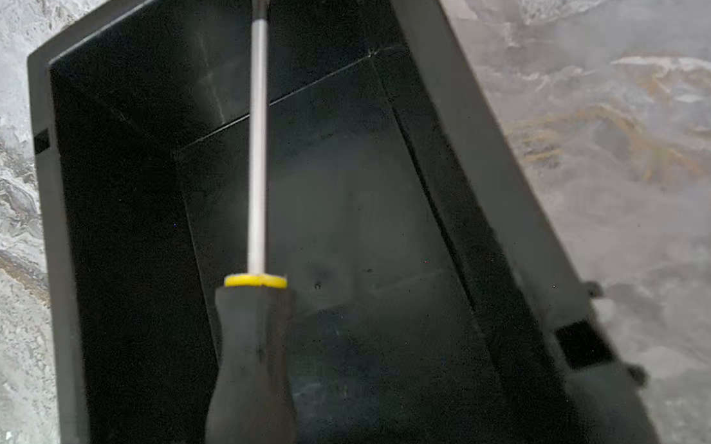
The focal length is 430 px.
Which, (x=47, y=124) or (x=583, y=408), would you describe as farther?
(x=47, y=124)

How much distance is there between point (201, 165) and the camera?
0.19 metres

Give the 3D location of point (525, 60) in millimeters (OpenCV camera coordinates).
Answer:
(59, -56, 180)

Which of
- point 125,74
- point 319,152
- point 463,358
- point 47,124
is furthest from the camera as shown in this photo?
point 319,152

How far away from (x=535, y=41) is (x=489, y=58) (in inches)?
0.60

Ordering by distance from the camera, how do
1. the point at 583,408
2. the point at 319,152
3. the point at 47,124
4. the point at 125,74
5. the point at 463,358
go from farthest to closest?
the point at 319,152 > the point at 463,358 > the point at 125,74 > the point at 47,124 > the point at 583,408

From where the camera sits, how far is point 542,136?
173 millimetres

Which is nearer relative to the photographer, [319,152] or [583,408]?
[583,408]

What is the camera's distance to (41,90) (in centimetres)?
11.8

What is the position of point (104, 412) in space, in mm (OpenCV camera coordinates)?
(-65, 47, 100)

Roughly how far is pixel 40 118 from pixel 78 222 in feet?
0.12

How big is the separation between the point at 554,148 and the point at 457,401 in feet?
0.29

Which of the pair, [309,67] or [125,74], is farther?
[309,67]

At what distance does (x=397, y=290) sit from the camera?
0.17m

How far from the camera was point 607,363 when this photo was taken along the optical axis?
0.08 m

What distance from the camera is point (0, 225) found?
205mm

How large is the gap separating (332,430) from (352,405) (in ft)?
0.04

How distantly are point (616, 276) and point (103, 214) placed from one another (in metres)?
0.16

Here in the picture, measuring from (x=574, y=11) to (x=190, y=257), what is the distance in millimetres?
171

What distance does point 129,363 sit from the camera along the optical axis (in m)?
0.12

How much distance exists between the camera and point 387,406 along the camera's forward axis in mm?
160

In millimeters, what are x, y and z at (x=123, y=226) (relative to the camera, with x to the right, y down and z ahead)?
(-78, 2, 132)

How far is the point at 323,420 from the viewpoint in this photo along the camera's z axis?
6.37 inches
